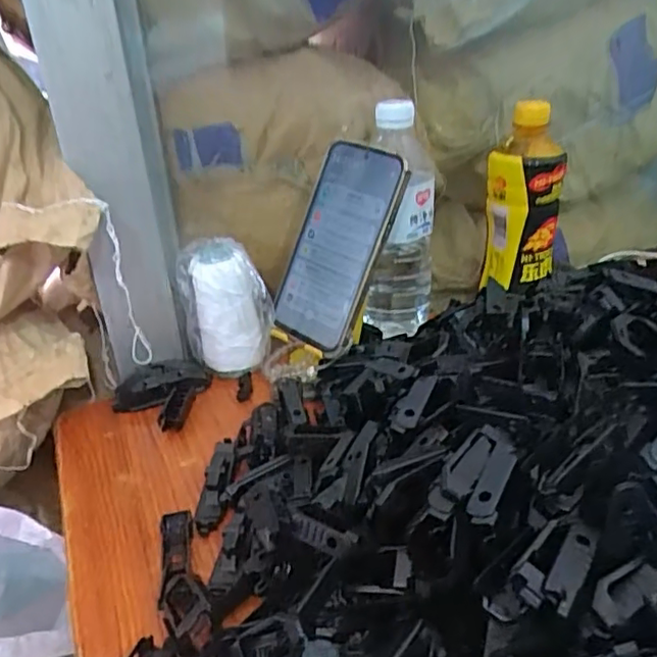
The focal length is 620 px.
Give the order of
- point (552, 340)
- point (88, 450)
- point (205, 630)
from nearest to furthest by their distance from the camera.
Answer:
point (205, 630) < point (552, 340) < point (88, 450)

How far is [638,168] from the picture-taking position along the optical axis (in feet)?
2.661

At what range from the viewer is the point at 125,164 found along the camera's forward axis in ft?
1.649

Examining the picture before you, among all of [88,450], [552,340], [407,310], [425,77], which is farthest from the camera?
[425,77]

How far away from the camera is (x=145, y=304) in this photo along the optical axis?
54.8 cm

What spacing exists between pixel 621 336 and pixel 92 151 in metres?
0.411

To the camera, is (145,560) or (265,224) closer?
(145,560)

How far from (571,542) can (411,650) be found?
83 millimetres

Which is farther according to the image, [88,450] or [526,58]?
[526,58]

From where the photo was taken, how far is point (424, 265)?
578 millimetres

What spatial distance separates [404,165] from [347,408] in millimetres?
190

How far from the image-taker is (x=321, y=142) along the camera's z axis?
59.3 centimetres

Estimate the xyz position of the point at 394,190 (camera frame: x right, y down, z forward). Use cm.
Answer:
(5.2, -10.9, 48.8)

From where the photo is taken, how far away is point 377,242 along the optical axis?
0.485 m

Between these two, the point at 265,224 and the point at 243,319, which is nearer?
the point at 243,319

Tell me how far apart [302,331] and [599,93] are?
47.6 cm

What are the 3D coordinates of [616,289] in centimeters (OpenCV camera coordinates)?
(16.4, -2.2, 35.3)

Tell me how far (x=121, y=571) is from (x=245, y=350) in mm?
208

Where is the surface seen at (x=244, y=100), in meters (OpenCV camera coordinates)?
(-0.095, -0.258, 0.702)

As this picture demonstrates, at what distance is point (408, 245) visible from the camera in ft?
1.822

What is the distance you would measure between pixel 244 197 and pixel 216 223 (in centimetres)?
3.7

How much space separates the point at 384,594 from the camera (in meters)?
0.281

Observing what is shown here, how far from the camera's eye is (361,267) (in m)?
0.499
